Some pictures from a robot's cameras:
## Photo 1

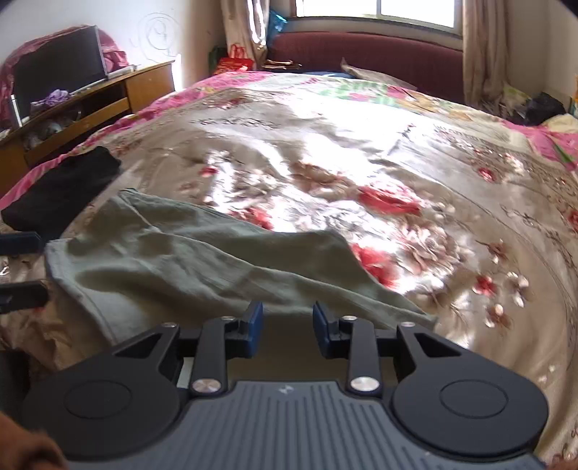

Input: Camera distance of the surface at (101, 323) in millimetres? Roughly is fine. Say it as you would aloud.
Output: One hundred sixty-six millimetres.
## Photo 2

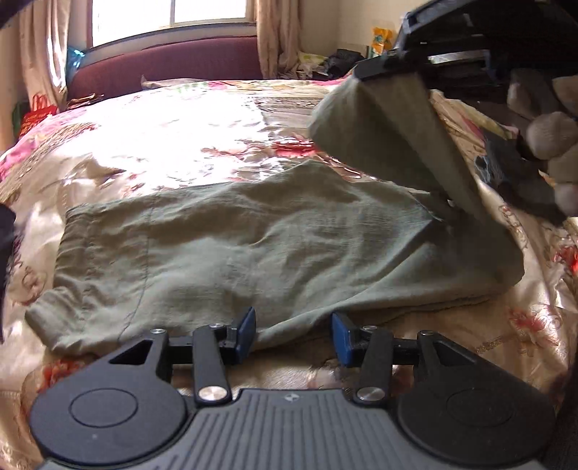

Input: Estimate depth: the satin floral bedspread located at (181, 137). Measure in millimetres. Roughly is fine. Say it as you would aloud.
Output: Four hundred sixty-one millimetres.
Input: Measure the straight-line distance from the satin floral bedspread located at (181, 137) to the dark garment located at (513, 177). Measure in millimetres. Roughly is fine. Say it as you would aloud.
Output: Seven hundred five millimetres.
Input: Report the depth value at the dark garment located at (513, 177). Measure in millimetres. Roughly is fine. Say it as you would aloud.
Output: Four hundred twenty-four millimetres.
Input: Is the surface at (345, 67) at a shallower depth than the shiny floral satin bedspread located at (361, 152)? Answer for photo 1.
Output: No.
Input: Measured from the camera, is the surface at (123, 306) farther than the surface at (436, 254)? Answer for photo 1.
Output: No.
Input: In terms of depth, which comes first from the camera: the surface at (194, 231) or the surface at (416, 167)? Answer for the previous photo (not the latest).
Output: The surface at (194, 231).
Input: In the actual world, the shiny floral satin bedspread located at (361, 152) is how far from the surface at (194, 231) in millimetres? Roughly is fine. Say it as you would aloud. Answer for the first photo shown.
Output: Three hundred thirty-eight millimetres.
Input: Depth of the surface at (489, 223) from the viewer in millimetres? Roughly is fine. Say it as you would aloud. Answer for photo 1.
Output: Three hundred eleven millimetres.
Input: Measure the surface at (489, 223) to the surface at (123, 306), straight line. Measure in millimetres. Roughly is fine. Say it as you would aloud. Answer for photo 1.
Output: Four hundred fifty-seven millimetres.
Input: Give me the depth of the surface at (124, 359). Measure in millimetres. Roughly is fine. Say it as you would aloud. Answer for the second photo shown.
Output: Seventy-two millimetres.
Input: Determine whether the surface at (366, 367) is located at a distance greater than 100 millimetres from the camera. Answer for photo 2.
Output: No.
